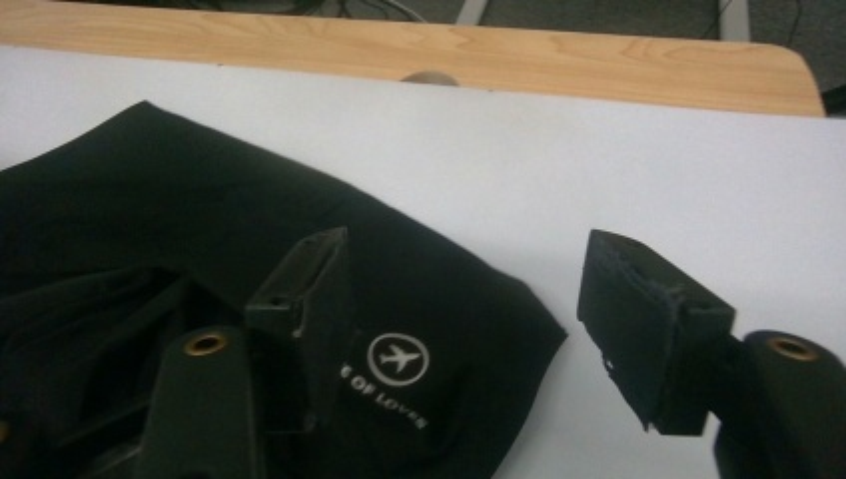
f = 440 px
Question: In the image, to move the small white logo near (398,354) to the black cloth near (156,214), is the direction down or up?
[1] down
[2] up
Answer: 2

Question: Which direction, right or left, gets the small white logo near (398,354) over to the black cloth near (156,214)?
[1] right
[2] left
Answer: 2

Question: Based on the image, is the small white logo near (398,354) more than 1.8 inches across?
[1] Yes
[2] No
Answer: 2

